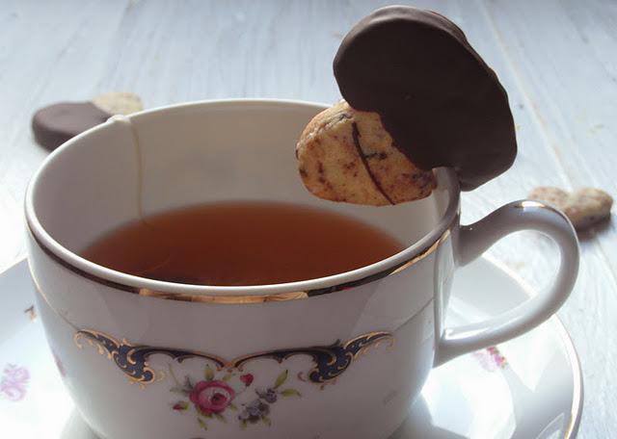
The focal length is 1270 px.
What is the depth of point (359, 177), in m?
0.28
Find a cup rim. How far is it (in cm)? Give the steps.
Location: (233, 291)
Endpoints: (29, 233), (438, 245)
Size in the image = √((438 − 29)² + (245 − 233)²) = 409 px
Real size ≈ 8.0 cm
Depth = focal length × real size / size in the image = 1270 × 8.0 / 409 = 24.8 cm
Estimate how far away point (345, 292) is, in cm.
24.8
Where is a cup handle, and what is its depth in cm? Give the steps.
Location: (529, 306)
Endpoints: (439, 364), (550, 208)
Size in the image = √((550 − 439)² + (364 − 208)²) = 191 px
Real size ≈ 4.3 cm
Depth = focal length × real size / size in the image = 1270 × 4.3 / 191 = 28.6 cm
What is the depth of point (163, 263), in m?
0.34
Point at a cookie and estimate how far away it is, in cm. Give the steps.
Location: (428, 92)
Endpoints: (359, 23), (507, 167)
Size in the image = √((507 − 359)² + (167 − 23)²) = 206 px
Real size ≈ 4.3 cm
Depth = focal length × real size / size in the image = 1270 × 4.3 / 206 = 26.5 cm
